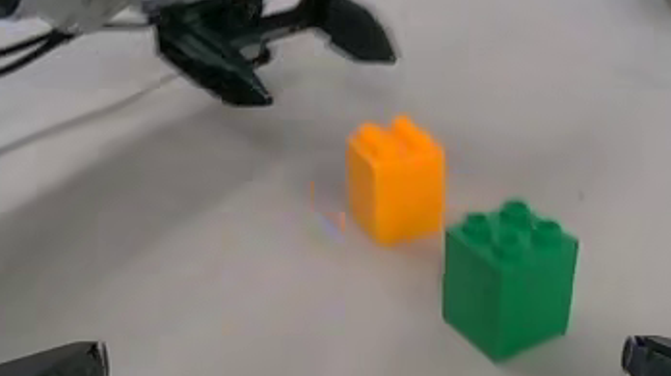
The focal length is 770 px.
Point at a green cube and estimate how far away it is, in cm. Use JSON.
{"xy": [509, 261], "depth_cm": 23.6}
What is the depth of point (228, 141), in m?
0.407
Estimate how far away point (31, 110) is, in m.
0.461
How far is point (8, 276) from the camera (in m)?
0.321
